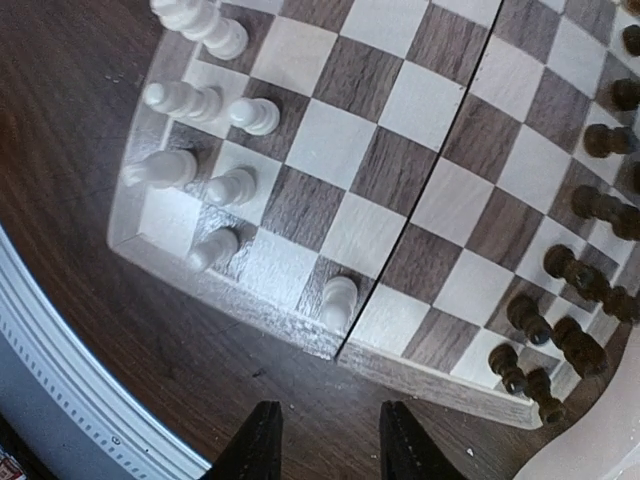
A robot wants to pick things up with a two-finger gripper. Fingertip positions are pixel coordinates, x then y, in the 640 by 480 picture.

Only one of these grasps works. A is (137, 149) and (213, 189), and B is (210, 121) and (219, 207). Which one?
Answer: A

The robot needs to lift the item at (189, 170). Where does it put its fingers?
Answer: [[170, 129], [179, 210]]

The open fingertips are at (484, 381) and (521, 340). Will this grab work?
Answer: Yes

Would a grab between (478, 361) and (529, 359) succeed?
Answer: Yes

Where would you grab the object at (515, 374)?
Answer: [[476, 354], [530, 366]]

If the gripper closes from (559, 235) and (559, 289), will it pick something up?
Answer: Yes

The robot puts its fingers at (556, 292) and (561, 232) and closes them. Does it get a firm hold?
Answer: Yes

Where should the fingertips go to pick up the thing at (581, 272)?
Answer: [[541, 283], [581, 242]]

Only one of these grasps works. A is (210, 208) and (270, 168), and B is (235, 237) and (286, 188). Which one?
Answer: A

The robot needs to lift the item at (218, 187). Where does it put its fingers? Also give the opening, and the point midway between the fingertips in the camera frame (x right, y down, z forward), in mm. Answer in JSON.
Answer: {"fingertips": [[204, 189], [272, 186]], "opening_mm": 32, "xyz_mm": [-38, -21, 142]}

